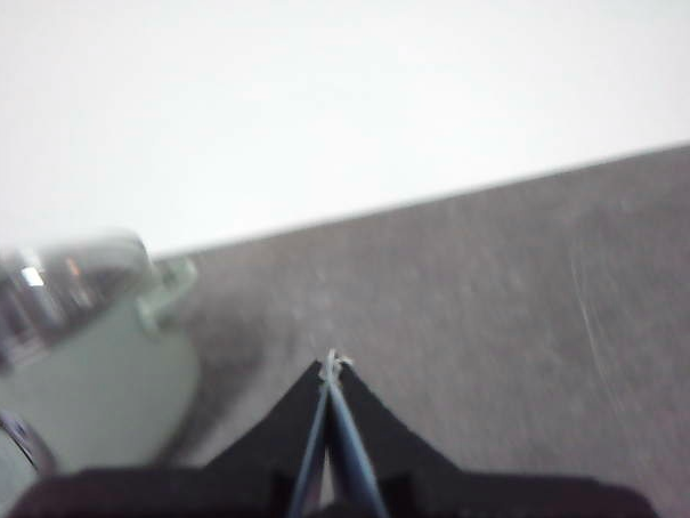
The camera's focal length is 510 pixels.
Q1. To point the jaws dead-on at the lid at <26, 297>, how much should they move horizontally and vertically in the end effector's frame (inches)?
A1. left: 10.2 in / down: 4.2 in

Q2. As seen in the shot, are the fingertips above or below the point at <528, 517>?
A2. above

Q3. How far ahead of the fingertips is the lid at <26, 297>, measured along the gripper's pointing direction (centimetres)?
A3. ~28.5 cm

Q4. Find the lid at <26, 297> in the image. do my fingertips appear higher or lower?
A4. lower

